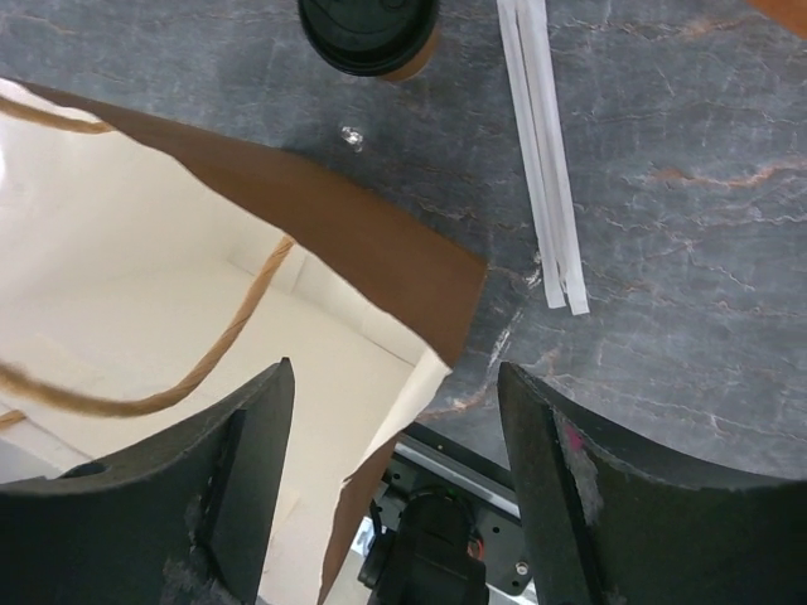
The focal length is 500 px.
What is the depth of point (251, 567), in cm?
10.5
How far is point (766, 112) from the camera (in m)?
0.343
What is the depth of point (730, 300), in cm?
37.2
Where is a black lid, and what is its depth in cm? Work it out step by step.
Pixel: (362, 37)
Endpoints: (309, 38), (428, 38)
Size in pixels = 428 − 309 = 119 px
True size ≈ 7.4 cm
Distance = focal length × true size ÷ size in pixels = 500 × 7.4 ÷ 119 = 31.1 cm
